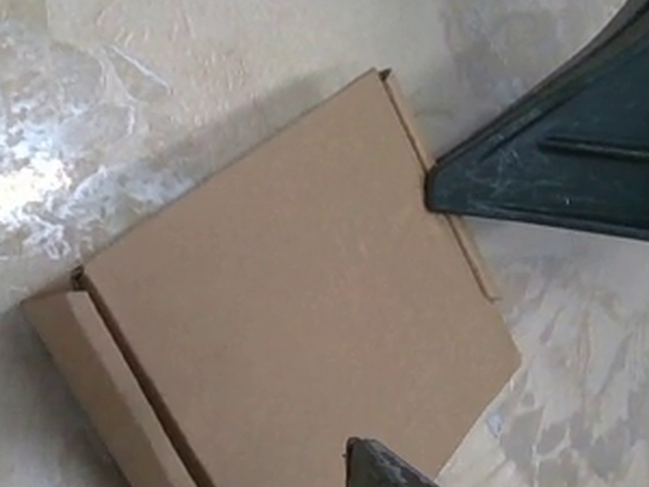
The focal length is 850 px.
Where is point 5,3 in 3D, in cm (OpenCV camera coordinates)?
(-8.1, -6.1, 21.1)

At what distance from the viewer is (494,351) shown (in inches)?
10.75

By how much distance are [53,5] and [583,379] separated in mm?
243

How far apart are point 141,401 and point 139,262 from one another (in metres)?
0.031

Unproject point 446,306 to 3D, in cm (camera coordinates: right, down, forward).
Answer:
(3.6, 1.9, 26.0)

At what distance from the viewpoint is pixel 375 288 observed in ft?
0.784

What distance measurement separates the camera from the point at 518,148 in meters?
0.260

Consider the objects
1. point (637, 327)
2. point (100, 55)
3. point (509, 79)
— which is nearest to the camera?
point (100, 55)

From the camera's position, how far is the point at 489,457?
11.85 inches

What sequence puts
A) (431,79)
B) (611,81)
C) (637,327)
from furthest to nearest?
1. (637,327)
2. (431,79)
3. (611,81)

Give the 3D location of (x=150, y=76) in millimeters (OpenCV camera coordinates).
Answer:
(-49, -46, 236)

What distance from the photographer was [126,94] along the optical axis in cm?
23.0

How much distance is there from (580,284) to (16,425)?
0.789 feet

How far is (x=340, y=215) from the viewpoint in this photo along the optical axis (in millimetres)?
235

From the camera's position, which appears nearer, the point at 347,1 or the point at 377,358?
the point at 377,358

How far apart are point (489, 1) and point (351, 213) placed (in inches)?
5.88

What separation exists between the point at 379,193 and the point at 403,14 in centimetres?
9.3

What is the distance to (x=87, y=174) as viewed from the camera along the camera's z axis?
0.217 m

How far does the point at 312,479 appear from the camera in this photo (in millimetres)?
208

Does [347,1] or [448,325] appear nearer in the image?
[448,325]

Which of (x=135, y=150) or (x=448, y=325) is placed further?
(x=448, y=325)

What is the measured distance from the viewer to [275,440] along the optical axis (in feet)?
0.663
